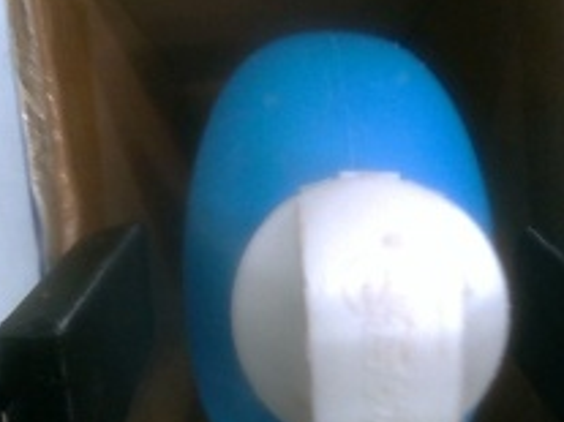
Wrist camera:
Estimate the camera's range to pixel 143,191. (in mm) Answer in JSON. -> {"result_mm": 152}
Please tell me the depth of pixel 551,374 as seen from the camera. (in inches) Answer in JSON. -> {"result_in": 3.3}
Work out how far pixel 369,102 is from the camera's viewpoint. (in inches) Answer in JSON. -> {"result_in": 3.8}
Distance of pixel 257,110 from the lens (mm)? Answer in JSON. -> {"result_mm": 98}
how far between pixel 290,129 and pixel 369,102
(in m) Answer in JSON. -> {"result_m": 0.014}
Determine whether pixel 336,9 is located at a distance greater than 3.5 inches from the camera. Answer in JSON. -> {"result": true}
